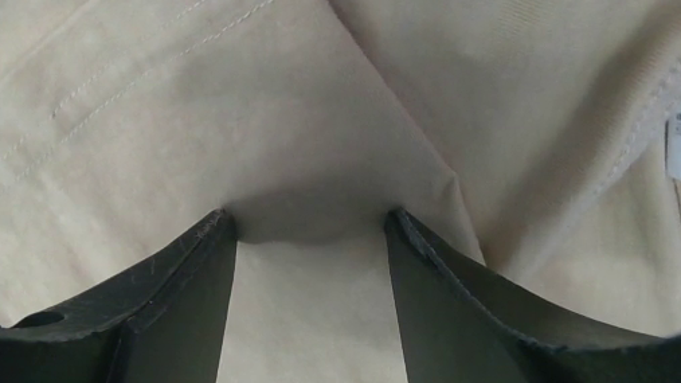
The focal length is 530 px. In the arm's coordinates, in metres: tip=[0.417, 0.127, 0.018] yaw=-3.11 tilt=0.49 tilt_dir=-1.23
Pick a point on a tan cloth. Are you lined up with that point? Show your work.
Tan cloth: at (493, 15)
Spot straight below the gripper: (309, 222)
Gap right in the image ≈ 0.043 m
Gap up in the image ≈ 0.058 m
Image right, in the arm's axes = (cos(yaw), sin(yaw)) = (cos(-3.11), sin(-3.11)) = (-1.000, -0.032)
Image up, in the arm's axes = (-sin(yaw), cos(yaw)) = (0.032, -1.000)
Move = gap right × image right + gap up × image up = 0.043 × (-1.000, -0.032) + 0.058 × (0.032, -1.000) = (-0.041, -0.059) m
Goal = tip + move = (0.417, 0.127) + (-0.041, -0.059) = (0.376, 0.068) m
Distance to move = √((-0.041)² + (-0.059)²) = 0.072 m
Lined up (within 0.02 m)? 0.072 ≥ 0.02, so no
